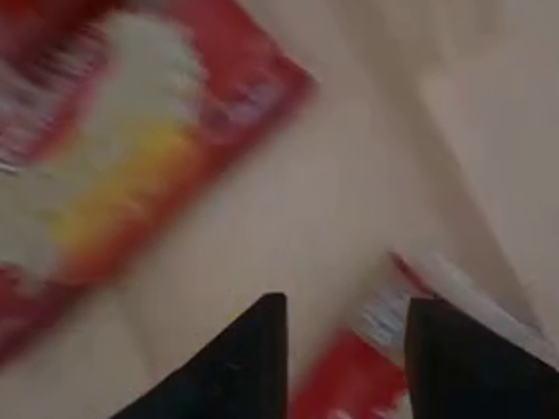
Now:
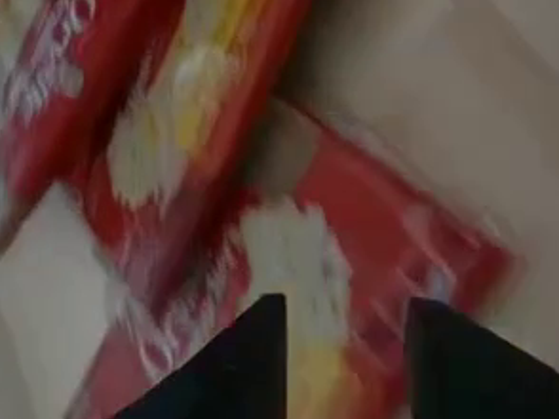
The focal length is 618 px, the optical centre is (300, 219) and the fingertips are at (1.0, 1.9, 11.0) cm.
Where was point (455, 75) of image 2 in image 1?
out of view
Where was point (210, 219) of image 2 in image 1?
[82, 8]
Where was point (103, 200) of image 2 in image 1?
out of view
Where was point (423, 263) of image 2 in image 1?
[258, 77]
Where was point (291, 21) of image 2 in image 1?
out of view
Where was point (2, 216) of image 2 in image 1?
out of view
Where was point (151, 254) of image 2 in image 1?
[16, 19]
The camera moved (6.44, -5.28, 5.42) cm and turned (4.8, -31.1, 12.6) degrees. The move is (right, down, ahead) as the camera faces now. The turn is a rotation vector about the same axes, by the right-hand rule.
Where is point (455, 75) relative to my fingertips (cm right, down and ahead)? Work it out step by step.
In image 1: out of view, so can't triangulate
Estimated depth ≈ 15.5 cm
Right of the camera = (x - centre x) · depth / focal length = (455 - 300) · 15.5 / 618 = 3.9 cm
Down from the camera = (y - centre y) · depth / focal length = (75 - 219) · 15.5 / 618 = -3.6 cm
From the fingertips = (right, down, depth) - fingertips = (3.9, -3.6, 15.5) - (1.0, 1.9, 11.0) = (2.9, -5.5, 4.5) cm
Would closing now pinch that exact spot? no
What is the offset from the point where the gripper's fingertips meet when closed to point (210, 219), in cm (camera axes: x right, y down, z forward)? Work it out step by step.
In image 1: (82, 8)
Lens distortion: small
Corrected for the turn = (82, 8) rotated by (-4.8, 31.1, -12.6) degrees = (394, 87)
Parallax in x = 394 - 210 = 184 px
Pixels from centre = 394 - 300 = 94 px
Depth = (focal length · move right - pixels from centre · move ahead) / parallax = (618 · 6.44 - 94 · 5.42) / 184 = (3979.92 - 509.48) / 184 = 3470.44 / 184 = 18.9 cm
Right of the camera = (x - centre x) · depth / focal length = (210 - 300) · 18.9 / 618 = -2.8 cm
Down from the camera = (y - centre y) · depth / focal length = (219 - 219) · 18.9 / 618 = 0.0 cm
From the fingertips = (right, down, depth) - fingertips = (-2.8, 0.0, 18.9) - (1.0, 1.9, 11.0) = (-3.8, -1.9, 7.9) cm
Would closing now pinch that exact spot? no
